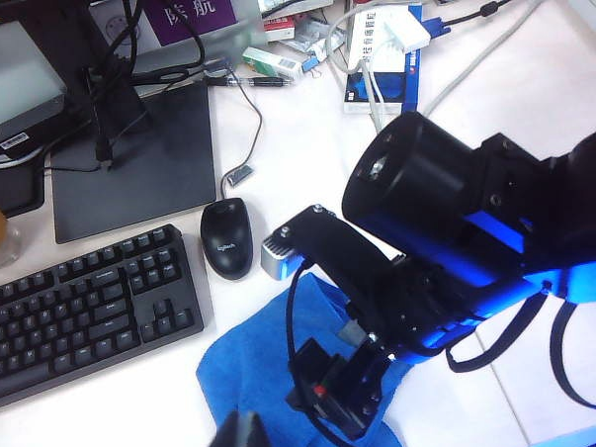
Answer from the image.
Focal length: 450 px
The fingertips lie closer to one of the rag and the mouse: the rag.
